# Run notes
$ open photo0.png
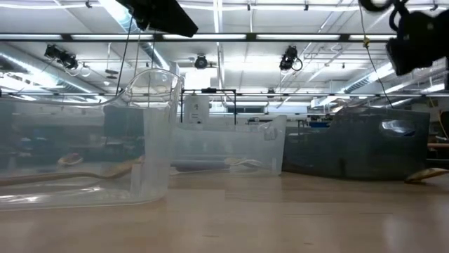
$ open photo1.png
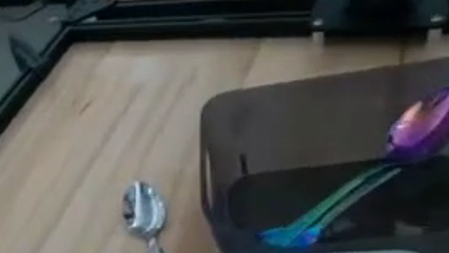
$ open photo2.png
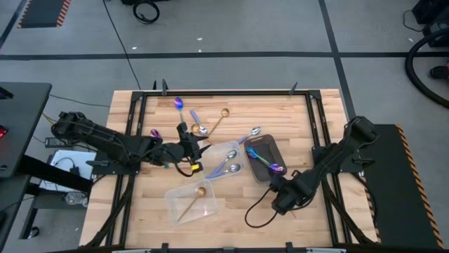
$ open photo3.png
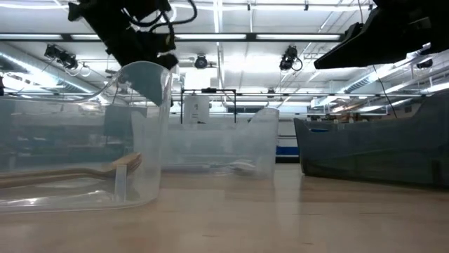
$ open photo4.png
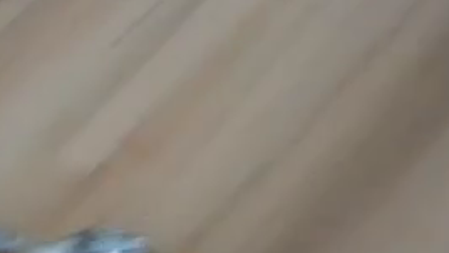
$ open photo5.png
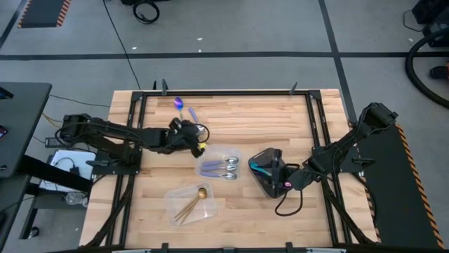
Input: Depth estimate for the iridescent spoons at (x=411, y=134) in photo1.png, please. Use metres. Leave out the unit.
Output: 0.40
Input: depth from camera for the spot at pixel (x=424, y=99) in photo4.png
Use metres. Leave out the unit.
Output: 0.28
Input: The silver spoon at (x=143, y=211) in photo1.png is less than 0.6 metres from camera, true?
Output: yes
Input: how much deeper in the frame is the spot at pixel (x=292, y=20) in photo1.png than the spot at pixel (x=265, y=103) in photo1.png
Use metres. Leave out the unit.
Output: 0.20
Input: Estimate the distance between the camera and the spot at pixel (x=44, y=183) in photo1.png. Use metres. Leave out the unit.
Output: 0.49
